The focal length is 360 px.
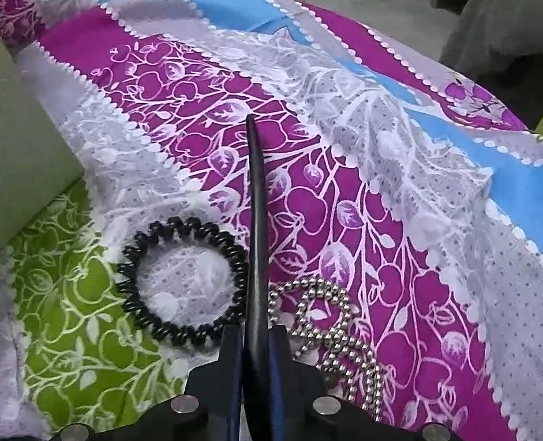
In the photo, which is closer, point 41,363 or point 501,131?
point 41,363

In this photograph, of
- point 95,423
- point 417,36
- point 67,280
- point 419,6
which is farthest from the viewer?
point 419,6

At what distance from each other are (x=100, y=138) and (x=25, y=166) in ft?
0.172

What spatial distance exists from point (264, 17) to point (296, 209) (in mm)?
197

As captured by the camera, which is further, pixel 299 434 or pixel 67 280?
pixel 67 280

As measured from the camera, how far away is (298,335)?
0.432ft

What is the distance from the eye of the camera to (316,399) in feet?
0.259

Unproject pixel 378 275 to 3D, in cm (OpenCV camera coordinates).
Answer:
(4.4, 2.2, 14.0)

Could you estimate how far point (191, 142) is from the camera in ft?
0.570

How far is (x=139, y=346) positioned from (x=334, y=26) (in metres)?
0.290

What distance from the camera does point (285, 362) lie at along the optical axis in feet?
0.317

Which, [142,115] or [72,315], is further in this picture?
[142,115]

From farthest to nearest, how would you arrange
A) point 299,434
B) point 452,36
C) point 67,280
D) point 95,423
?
1. point 452,36
2. point 67,280
3. point 95,423
4. point 299,434

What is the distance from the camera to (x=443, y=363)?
104 millimetres

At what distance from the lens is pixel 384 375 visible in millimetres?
122

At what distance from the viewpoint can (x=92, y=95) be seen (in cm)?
20.1

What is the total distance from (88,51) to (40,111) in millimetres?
131

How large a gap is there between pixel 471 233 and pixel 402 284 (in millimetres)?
35

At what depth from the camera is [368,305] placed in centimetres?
13.6

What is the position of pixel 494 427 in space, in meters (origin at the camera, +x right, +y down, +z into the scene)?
(0.093, 0.082, 0.105)

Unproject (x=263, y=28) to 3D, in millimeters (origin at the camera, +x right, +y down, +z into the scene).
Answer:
(-4, -155, 257)

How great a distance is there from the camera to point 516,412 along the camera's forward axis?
0.107 m

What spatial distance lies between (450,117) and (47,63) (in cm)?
31.9
